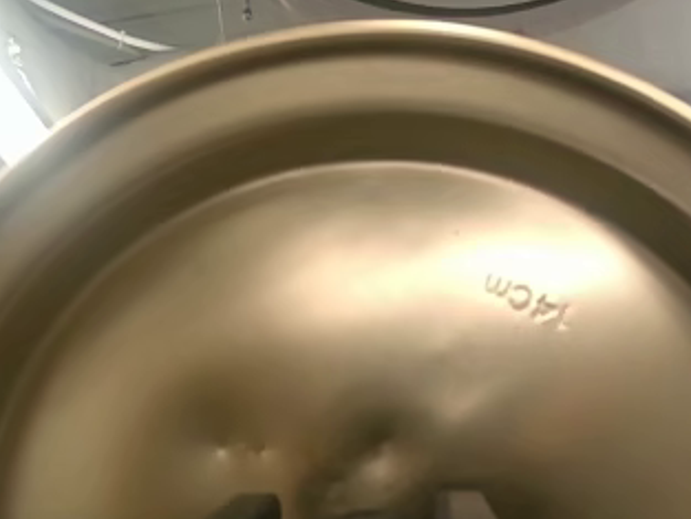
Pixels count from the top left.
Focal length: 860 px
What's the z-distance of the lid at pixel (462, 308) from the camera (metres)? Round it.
0.14 m
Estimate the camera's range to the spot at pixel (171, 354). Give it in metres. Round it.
0.15 m
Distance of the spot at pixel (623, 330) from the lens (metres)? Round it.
0.14 m
